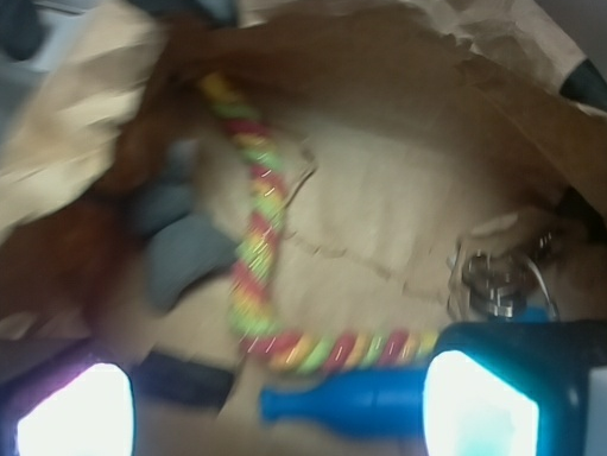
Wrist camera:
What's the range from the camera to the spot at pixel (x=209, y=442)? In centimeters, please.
19.8 centimeters from the camera.
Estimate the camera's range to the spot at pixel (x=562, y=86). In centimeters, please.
Roughly 14.1 centimeters.
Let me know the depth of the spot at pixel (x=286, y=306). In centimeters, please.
Around 21.6 centimeters.
